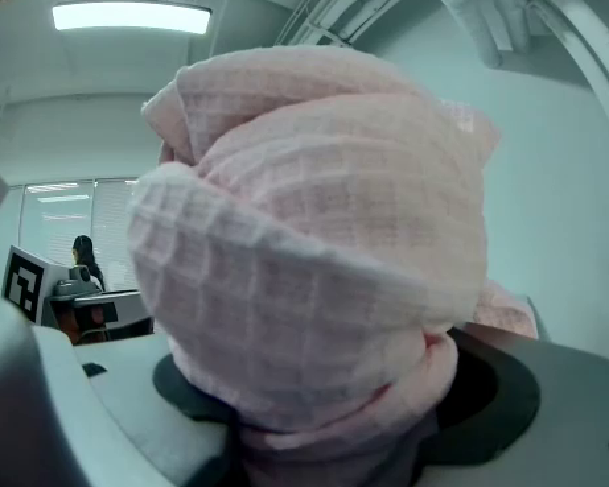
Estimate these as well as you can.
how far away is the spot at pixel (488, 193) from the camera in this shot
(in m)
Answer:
0.727 metres
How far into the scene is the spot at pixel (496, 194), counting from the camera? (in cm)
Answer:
69.3 centimetres
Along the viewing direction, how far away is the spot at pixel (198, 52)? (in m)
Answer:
1.404 metres
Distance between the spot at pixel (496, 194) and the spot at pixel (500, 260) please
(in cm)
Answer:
33.9 centimetres
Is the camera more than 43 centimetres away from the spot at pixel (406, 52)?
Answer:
Yes
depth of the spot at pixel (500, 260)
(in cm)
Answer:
72.1 centimetres
